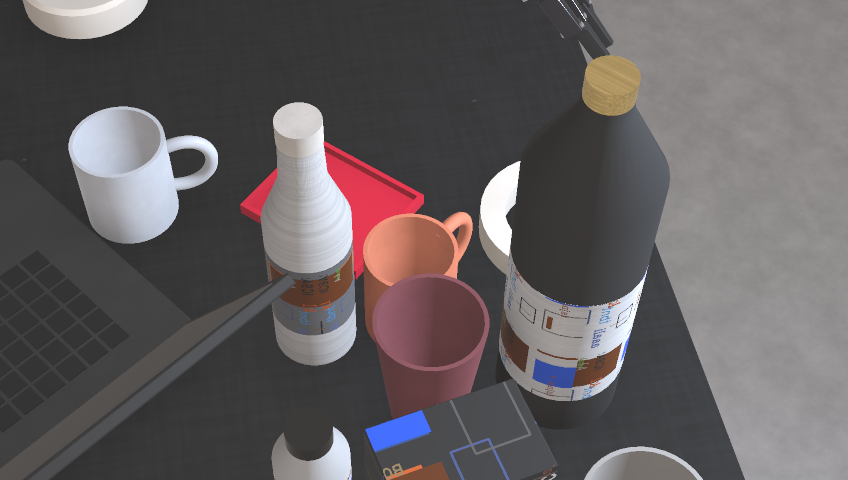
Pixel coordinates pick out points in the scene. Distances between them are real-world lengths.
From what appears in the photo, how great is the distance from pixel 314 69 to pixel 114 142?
0.200m

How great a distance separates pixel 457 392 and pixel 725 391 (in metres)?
1.264

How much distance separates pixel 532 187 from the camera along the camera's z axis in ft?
2.452

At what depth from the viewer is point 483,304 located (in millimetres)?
850

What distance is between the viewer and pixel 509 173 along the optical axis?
103.2 centimetres

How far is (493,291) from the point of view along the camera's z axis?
992mm

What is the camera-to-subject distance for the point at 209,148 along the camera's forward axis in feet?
3.270

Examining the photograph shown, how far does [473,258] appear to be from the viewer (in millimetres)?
1010

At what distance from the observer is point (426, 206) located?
3.415 ft

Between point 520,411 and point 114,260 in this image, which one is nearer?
point 520,411

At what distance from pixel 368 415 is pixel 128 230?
24.2 centimetres

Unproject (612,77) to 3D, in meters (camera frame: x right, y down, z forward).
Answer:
(0.101, -0.087, 0.698)

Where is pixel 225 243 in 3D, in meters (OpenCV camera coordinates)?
(-0.155, 0.003, 1.015)

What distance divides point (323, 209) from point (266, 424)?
0.597ft

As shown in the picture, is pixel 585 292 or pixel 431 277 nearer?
pixel 585 292

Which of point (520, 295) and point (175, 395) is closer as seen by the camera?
point (520, 295)

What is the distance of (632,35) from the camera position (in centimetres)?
251.2
